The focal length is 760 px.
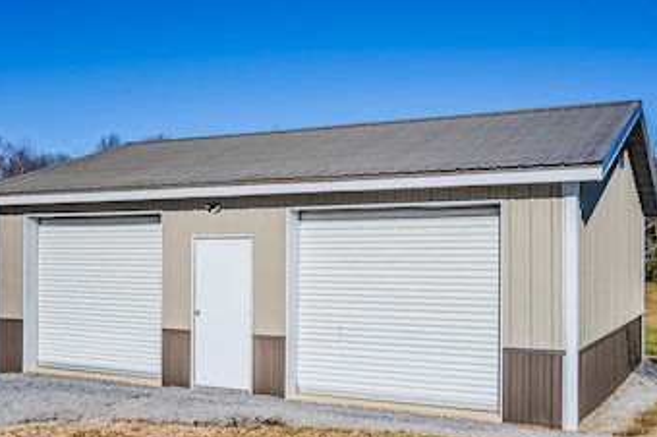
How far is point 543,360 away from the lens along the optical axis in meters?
8.46

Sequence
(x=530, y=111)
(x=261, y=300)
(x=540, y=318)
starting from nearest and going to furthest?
(x=540, y=318) → (x=261, y=300) → (x=530, y=111)

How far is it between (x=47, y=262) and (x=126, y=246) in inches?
63.9

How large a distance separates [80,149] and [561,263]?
136 ft

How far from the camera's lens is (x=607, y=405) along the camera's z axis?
32.9 ft

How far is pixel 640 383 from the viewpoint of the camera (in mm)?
11834

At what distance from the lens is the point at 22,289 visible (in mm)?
11989

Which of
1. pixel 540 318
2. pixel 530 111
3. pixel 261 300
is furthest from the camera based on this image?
pixel 530 111

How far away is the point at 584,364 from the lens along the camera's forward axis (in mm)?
8806

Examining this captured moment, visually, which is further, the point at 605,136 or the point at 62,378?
the point at 62,378

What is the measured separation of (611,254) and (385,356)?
12.5ft

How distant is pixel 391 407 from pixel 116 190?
5.01 meters

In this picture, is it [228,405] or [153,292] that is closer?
[228,405]

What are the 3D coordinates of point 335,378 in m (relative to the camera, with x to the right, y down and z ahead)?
(0.08, 2.08, 9.84)

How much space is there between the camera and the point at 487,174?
28.2 ft

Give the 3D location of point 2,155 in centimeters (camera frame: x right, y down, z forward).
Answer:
(-1718, -330, 3962)

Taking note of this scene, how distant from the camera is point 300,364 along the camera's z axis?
33.0 ft

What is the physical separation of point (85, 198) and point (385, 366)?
5.18 metres

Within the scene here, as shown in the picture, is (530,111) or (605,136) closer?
(605,136)

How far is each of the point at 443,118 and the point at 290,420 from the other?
6133 mm

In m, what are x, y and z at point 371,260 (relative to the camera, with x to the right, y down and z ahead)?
(0.55, 0.53, 9.69)

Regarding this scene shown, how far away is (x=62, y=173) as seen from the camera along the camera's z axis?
13.0 m

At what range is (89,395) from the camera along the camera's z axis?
10.1 m
